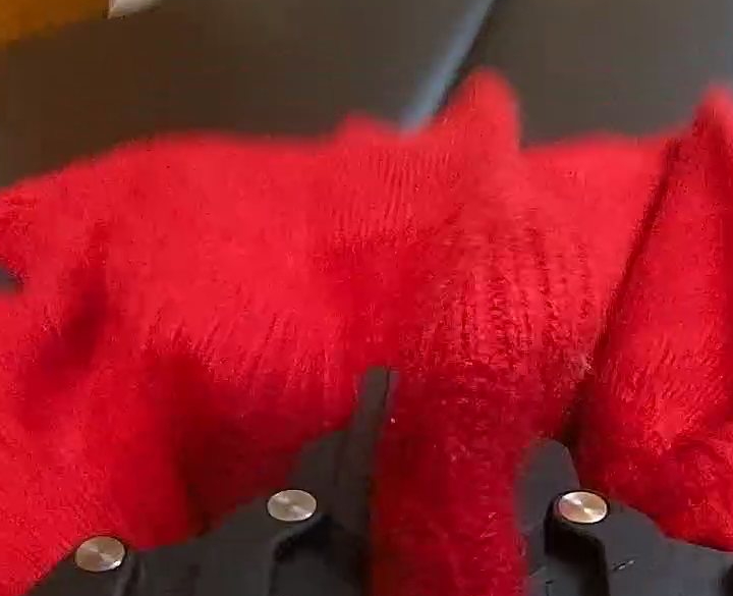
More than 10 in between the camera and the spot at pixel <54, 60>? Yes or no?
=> yes
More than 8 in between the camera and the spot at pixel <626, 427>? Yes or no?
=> no
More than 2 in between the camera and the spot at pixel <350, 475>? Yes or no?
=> yes
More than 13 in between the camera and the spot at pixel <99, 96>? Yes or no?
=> yes
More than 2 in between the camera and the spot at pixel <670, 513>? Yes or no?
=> yes
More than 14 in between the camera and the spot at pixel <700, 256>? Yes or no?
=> no
